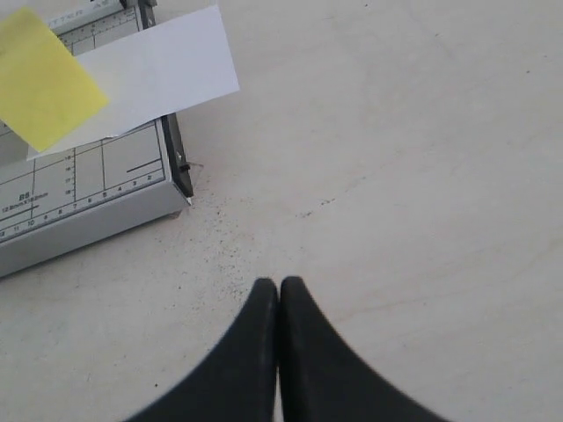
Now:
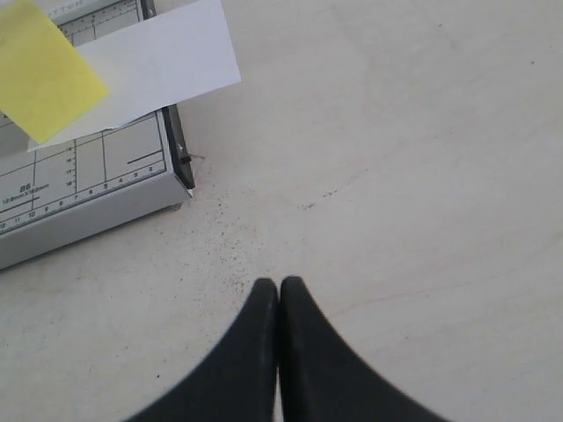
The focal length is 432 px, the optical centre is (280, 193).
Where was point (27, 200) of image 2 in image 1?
[26, 208]
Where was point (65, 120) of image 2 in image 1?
[65, 128]
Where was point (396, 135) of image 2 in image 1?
[393, 144]
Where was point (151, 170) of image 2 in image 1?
[150, 179]
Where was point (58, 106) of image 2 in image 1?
[58, 115]
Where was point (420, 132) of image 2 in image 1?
[417, 140]
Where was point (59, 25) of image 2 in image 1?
[59, 34]
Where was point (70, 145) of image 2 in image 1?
[70, 154]
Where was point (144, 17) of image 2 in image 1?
[144, 26]
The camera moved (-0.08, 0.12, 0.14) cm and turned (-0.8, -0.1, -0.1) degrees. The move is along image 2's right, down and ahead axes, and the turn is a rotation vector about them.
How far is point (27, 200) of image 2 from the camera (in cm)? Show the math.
Match in image 1: (26, 208)
Lens distortion: small
Without the rotation = (26, 208) rotated by (0.8, 0.1, 0.1) degrees = (27, 202)
Shift in y = 202 - 200 = 2 px, too small to triangulate
Estimated depth ≈ 28.6 cm
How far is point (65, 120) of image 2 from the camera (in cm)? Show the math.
Match in image 1: (65, 128)
Lens distortion: small
Without the rotation = (65, 128) rotated by (0.8, 0.1, 0.1) degrees = (66, 122)
Shift in y = 122 - 120 = 2 px, too small to triangulate
Estimated depth ≈ 31.1 cm
